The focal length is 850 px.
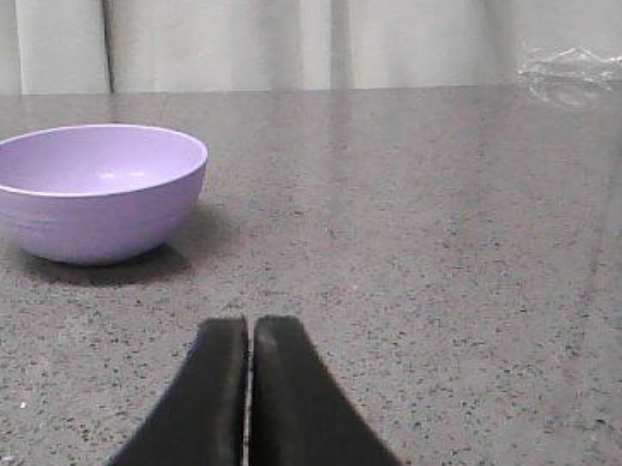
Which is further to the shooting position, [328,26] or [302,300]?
[328,26]

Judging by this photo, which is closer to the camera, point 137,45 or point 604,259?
point 604,259

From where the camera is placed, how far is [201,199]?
0.58 m

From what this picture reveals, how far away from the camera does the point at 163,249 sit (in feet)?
1.64

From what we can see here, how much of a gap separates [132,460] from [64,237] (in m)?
0.37

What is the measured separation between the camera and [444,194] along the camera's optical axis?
0.60m

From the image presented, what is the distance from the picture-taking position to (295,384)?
0.319 feet

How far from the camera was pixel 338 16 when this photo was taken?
2.912 ft

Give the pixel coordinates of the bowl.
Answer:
(91, 191)

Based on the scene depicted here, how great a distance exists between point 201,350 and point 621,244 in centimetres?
45.2

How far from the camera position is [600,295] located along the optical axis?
0.45 meters

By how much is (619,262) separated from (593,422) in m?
0.16

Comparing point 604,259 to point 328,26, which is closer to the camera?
point 604,259

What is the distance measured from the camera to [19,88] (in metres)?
0.89

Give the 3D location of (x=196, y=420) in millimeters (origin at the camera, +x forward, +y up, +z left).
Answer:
(89, -19, 12)

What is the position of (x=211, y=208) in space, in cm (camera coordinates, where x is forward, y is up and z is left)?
(56.6, 1.6, 6.7)

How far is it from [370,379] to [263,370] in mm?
282

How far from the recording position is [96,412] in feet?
1.15
